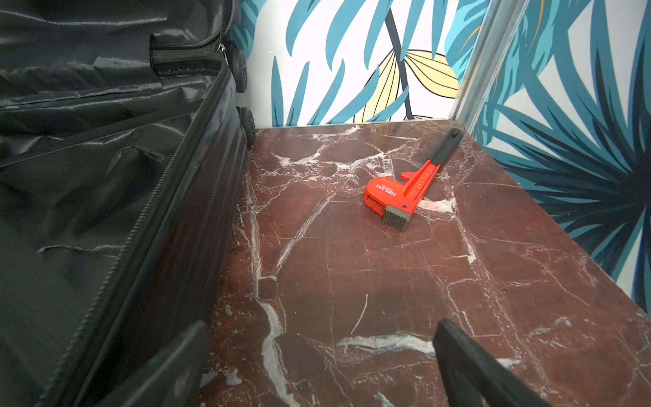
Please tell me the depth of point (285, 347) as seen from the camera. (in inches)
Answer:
6.9 inches
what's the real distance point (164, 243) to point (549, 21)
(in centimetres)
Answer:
47.4 centimetres
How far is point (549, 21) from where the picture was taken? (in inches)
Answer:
11.5 inches
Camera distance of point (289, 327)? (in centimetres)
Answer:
18.4 centimetres
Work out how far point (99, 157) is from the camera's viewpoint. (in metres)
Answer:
0.288 metres
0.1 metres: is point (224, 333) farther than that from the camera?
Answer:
Yep
